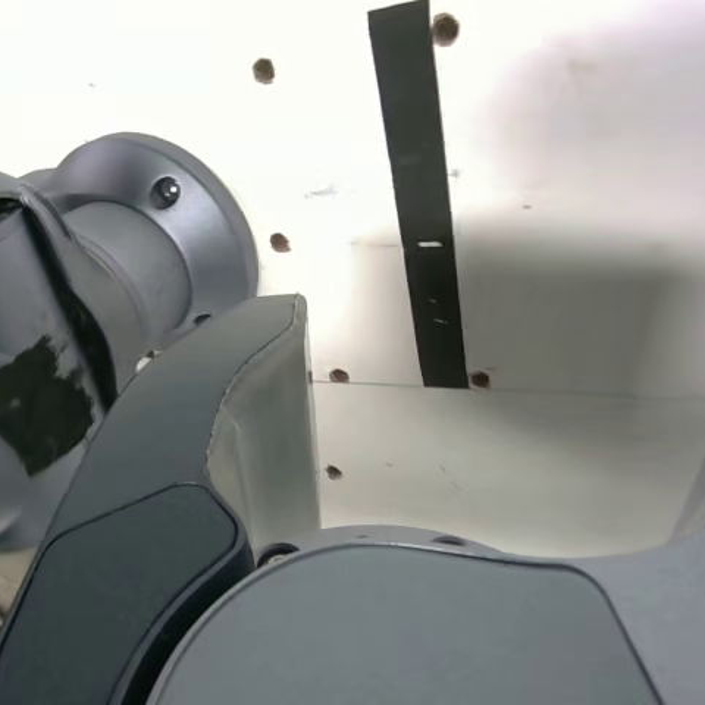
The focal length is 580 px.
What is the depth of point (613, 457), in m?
0.245
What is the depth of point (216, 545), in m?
0.066
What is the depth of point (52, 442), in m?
0.184
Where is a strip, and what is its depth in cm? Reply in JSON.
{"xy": [400, 30], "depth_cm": 18.3}
